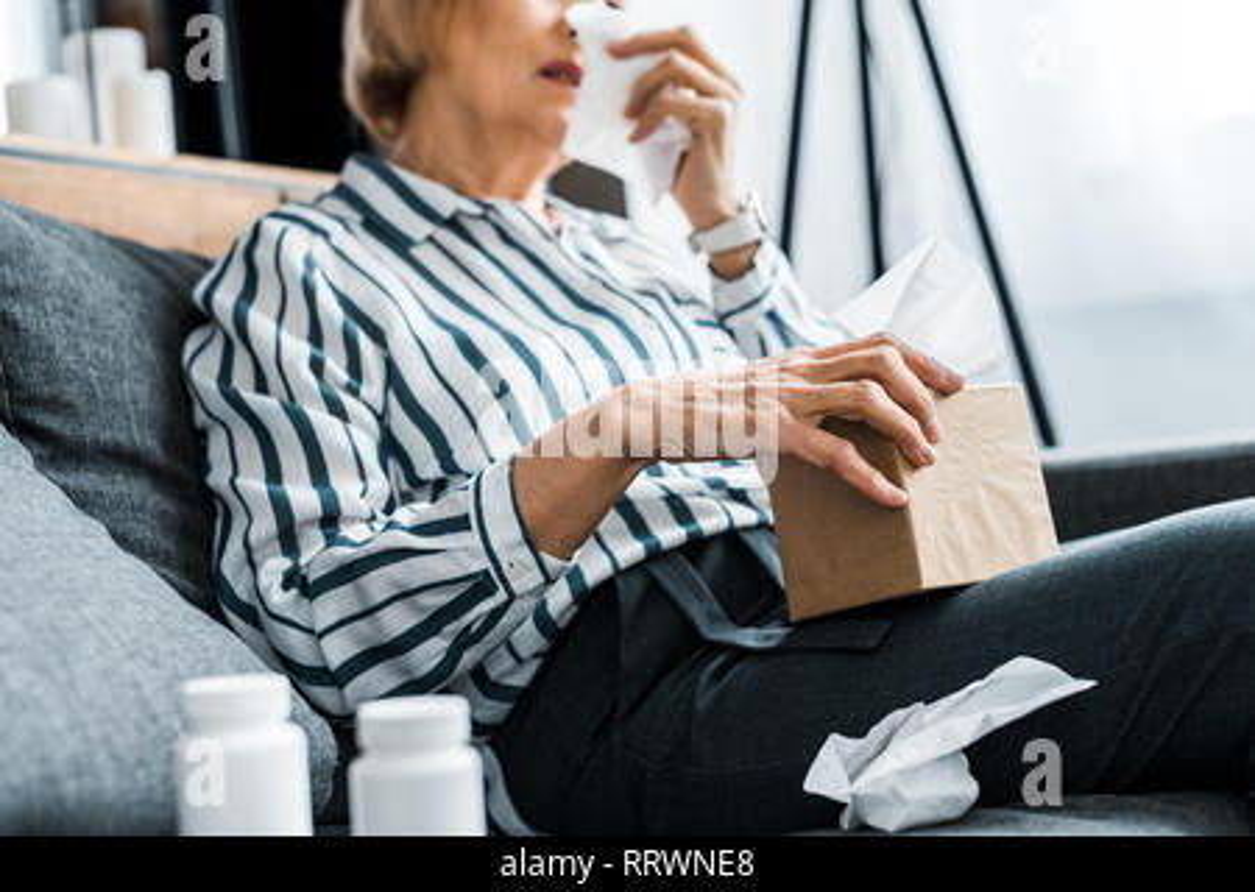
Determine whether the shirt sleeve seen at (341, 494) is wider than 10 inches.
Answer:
No.
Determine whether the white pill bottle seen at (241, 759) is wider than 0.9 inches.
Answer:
Yes.
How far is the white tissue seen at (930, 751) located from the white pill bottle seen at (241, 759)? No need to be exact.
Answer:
Approximately 15 inches.
